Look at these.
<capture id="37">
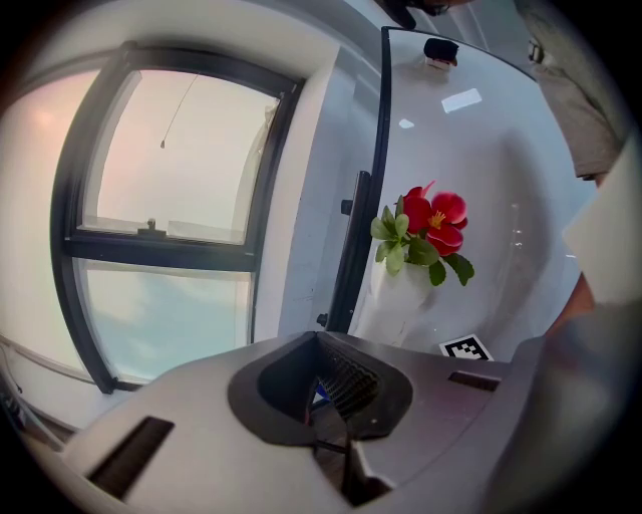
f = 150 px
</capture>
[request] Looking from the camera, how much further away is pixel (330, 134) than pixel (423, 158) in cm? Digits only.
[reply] 16.4
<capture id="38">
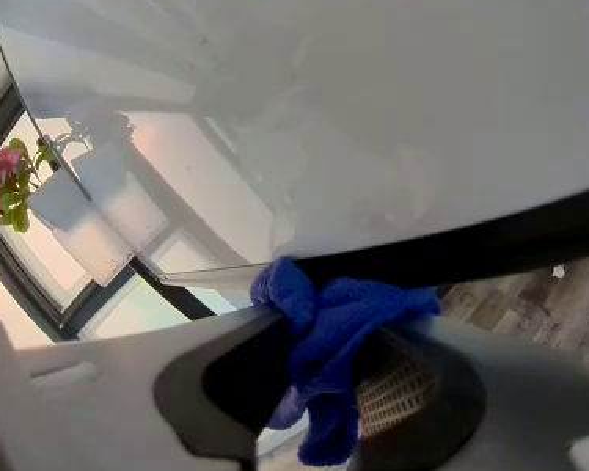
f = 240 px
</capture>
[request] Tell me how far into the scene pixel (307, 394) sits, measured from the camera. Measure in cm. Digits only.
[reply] 10.4
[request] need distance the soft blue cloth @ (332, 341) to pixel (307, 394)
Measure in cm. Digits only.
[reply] 3.5
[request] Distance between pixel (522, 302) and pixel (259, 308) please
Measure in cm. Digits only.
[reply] 101.0
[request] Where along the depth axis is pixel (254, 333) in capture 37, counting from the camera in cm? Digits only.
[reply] 64.7
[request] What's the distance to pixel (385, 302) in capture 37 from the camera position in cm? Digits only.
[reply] 16.1
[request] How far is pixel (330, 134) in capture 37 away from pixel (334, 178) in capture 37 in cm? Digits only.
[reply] 12.9
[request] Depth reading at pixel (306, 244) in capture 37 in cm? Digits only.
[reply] 39.5
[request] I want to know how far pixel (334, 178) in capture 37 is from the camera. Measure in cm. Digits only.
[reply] 39.2
